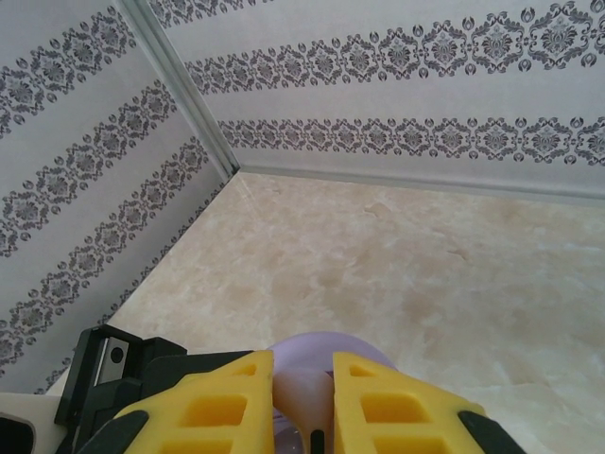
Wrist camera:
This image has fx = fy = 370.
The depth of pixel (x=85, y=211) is 0.654 m.
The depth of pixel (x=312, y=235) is 0.617 m.
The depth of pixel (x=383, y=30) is 0.483 m.
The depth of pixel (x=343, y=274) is 0.538 m.
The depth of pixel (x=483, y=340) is 0.408 m.
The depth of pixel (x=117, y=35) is 0.648 m.
